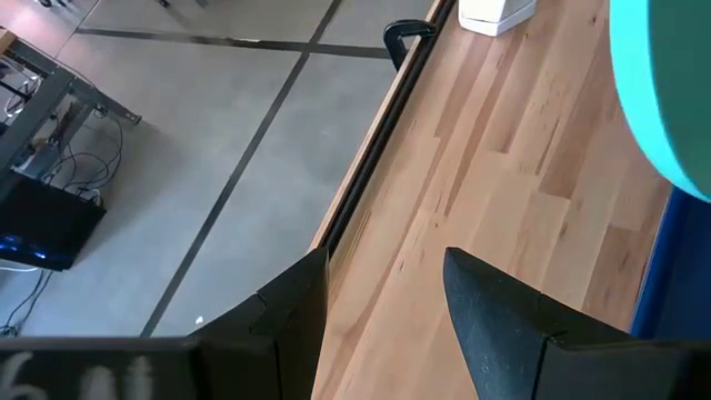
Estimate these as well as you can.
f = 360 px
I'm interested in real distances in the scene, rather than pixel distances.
(1) How far is the spot at [109, 22] located from the spot at [39, 125]?
Solution: about 2.00 m
(2) i need the depth for the spot at [338, 170]
Solution: about 1.74 m
(3) Does the spot at [98, 60] appear deeper in the image than the spot at [144, 182]?
Solution: yes
(4) what is distance of the spot at [501, 190] to the camera
Solution: about 0.48 m
(5) Distance from camera to the spot at [109, 22]: does it exceed 1.6 m?
Solution: yes
